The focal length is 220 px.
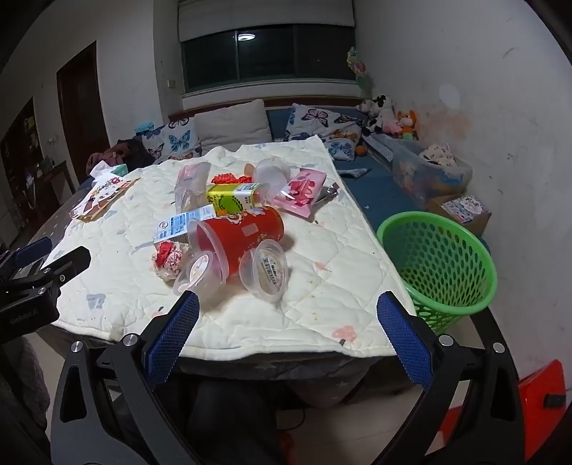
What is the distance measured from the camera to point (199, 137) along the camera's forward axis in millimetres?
1616

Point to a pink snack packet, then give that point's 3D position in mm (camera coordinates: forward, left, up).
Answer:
[304, 191], at (385, -28, 68)

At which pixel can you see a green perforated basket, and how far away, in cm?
(440, 265), 44.5 cm

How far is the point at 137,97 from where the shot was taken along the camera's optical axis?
1.47 meters

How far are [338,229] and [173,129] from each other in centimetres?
180.4

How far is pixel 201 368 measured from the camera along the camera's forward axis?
0.22 meters

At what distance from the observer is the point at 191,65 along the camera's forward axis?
1.90 metres

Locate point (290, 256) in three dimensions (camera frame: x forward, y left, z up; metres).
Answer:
(0.307, -0.002, -0.036)

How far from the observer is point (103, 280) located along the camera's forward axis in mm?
269

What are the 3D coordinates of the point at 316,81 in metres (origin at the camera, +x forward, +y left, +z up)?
(2.046, -0.316, 1.674)

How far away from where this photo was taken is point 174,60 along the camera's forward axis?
65.30 inches

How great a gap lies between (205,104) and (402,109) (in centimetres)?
207.3

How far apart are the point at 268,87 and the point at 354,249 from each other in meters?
2.41

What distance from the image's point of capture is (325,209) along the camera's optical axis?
1.303ft

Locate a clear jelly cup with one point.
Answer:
[266, 270]

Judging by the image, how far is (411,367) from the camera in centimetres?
6.5

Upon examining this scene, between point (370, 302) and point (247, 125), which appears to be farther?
point (247, 125)

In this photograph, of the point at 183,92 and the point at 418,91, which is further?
the point at 183,92

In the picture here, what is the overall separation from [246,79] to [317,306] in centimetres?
266.7

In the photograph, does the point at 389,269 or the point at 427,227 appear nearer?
the point at 389,269

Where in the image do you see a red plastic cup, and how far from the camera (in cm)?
(247, 233), 25.8 cm
